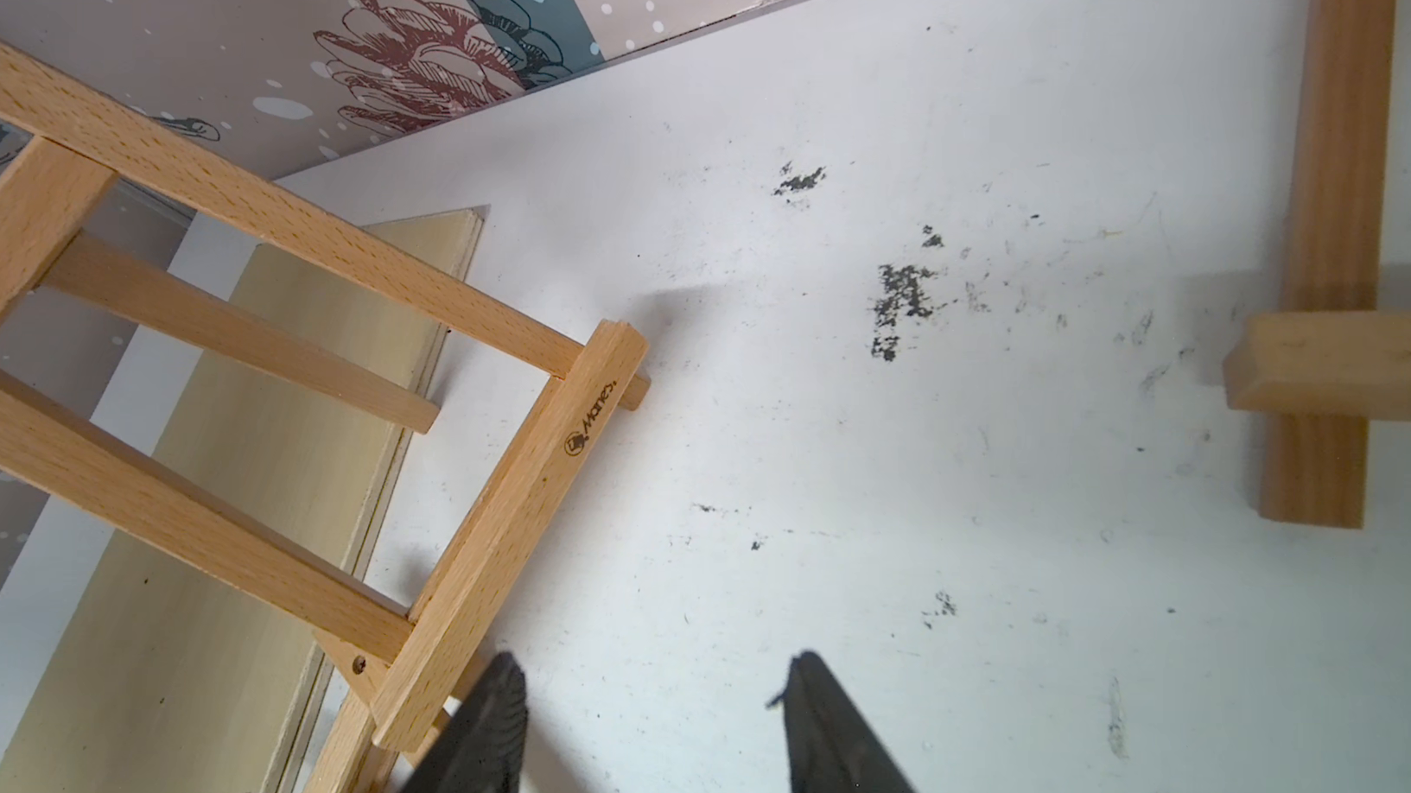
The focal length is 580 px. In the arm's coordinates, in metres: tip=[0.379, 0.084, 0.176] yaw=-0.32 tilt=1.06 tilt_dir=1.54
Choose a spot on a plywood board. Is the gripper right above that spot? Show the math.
Plywood board: pixel (165, 721)
Spot straight below the gripper: (848, 706)
Gap right in the picture ≈ -0.407 m
Gap up in the picture ≈ -0.009 m
Picture right, in the arm's axes = (cos(yaw), sin(yaw)) = (cos(-0.32), sin(-0.32)) = (0.949, -0.315)
Picture up, in the arm's axes = (-sin(yaw), cos(yaw)) = (0.315, 0.949)
Move = gap right × picture right + gap up × picture up = -0.407 × (0.949, -0.315) + (-0.009) × (0.315, 0.949) = (-0.389, 0.120) m
Target = tip + move = (0.379, 0.084) + (-0.389, 0.120) = (-0.010, 0.204) m
Length of the move = √((-0.389)² + 0.120²) = 0.407 m
Lined up (within 0.02 m)? 0.407 ≥ 0.02, so no
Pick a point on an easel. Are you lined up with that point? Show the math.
Easel: pixel (15, 243)
Spot straight below the gripper: (848, 706)
Gap right in the picture ≈ -0.196 m
Gap up in the picture ≈ 0.113 m
Picture right, in the arm's axes = (cos(yaw), sin(yaw)) = (cos(-0.32), sin(-0.32)) = (0.949, -0.315)
Picture up, in the arm's axes = (-sin(yaw), cos(yaw)) = (0.315, 0.949)
Move = gap right × picture right + gap up × picture up = -0.196 × (0.949, -0.315) + 0.113 × (0.315, 0.949) = (-0.150, 0.169) m
Target = tip + move = (0.379, 0.084) + (-0.150, 0.169) = (0.229, 0.253) m
Length of the move = √((-0.150)² + 0.169²) = 0.226 m
Lined up (within 0.02 m)? 0.226 ≥ 0.02, so no
